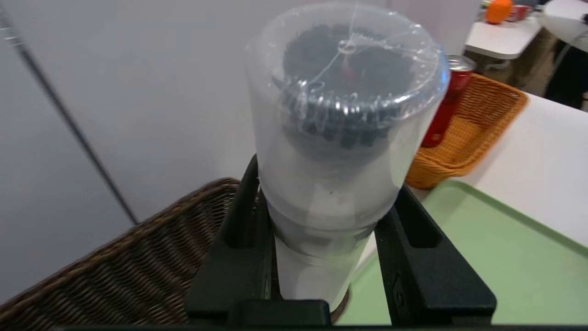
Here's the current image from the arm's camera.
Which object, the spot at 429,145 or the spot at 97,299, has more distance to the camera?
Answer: The spot at 429,145
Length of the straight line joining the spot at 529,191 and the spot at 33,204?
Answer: About 62.3 cm
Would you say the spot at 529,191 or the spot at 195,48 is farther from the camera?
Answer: The spot at 529,191
